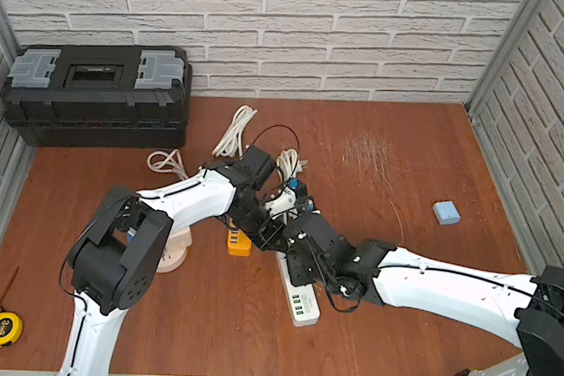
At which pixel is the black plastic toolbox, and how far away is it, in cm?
(52, 96), 100.5 cm
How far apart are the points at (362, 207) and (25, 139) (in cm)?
82.3
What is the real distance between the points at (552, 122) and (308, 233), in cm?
66.7
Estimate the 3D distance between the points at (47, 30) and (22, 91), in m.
0.190
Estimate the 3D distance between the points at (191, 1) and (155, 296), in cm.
64.3
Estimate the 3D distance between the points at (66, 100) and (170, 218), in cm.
56.8
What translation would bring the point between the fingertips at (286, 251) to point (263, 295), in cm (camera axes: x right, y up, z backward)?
-4.8, -8.1, 2.2
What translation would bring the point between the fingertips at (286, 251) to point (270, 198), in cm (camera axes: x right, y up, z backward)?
-3.8, 11.5, 6.8
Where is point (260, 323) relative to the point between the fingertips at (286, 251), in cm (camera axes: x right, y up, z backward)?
-5.6, -12.4, 5.4
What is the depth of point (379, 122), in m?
1.205
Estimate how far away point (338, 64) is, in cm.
118.5
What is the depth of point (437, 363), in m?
0.831
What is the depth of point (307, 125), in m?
1.193
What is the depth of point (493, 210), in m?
1.031
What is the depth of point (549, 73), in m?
0.982
